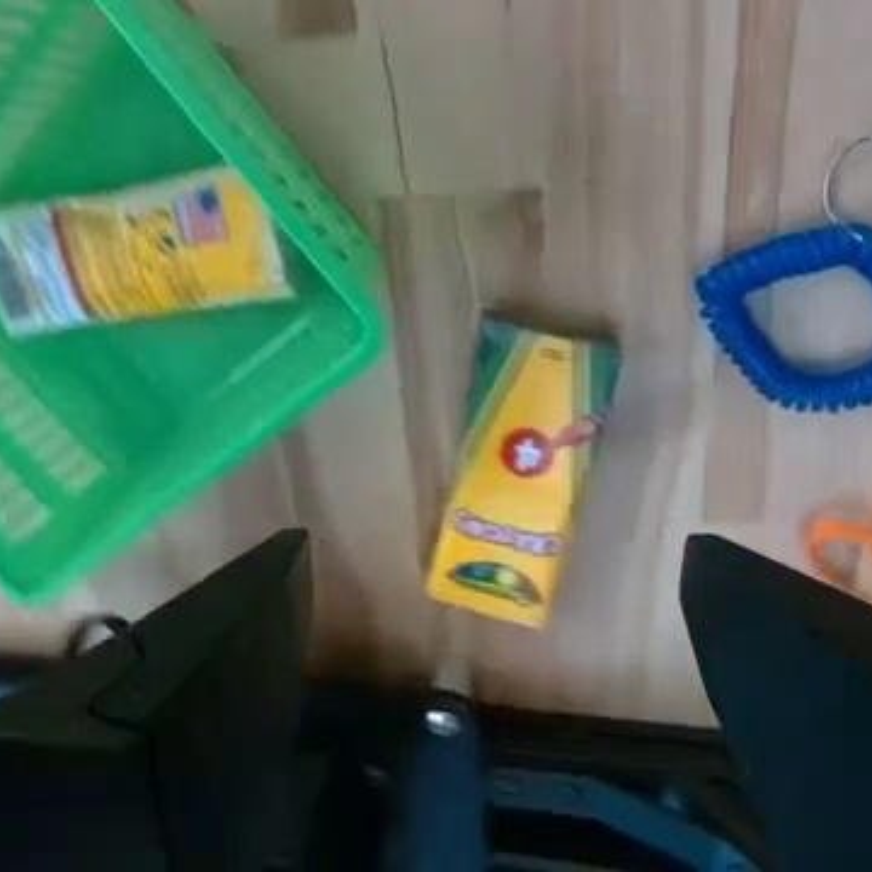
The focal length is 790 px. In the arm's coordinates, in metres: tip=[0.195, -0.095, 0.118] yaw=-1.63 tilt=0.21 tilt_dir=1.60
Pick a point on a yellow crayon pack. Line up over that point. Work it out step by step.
Yellow crayon pack: pixel (543, 386)
Spot straight below the gripper: (545, 370)
Offset right in the image ≈ -0.001 m
Offset up in the image ≈ -0.005 m
Image right, in the arm's axes = (cos(yaw), sin(yaw)) = (cos(-1.63), sin(-1.63)) = (-0.059, -0.998)
Image up, in the arm's axes = (-sin(yaw), cos(yaw)) = (0.998, -0.059)
Move = offset right * image right + offset up * image up = -0.001 * (-0.059, -0.998) + (-0.005) * (0.998, -0.059) = (-0.005, 0.001) m
New position = tip + move = (0.195, -0.095) + (-0.005, 0.001) = (0.190, -0.094) m
Distance to move = sqrt((-0.005)^2 + 0.001^2) = 0.005 m
Already lined up (within 0.02 m)? 0.005 < 0.02, so yes
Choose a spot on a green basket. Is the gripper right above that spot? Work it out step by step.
Green basket: pixel (47, 98)
Spot straight below the gripper: (545, 370)
Offset right in the image ≈ -0.134 m
Offset up in the image ≈ 0.069 m
Image right, in the arm's axes = (cos(yaw), sin(yaw)) = (cos(-1.63), sin(-1.63)) = (-0.059, -0.998)
Image up, in the arm's axes = (-sin(yaw), cos(yaw)) = (0.998, -0.059)
Move = offset right * image right + offset up * image up = -0.134 * (-0.059, -0.998) + 0.069 * (0.998, -0.059) = (0.077, 0.130) m
New position = tip + move = (0.195, -0.095) + (0.077, 0.130) = (0.272, 0.035) m
Distance to move = sqrt(0.077^2 + 0.130^2) = 0.151 m
Lined up (within 0.02 m)? 0.151 >= 0.02, so no
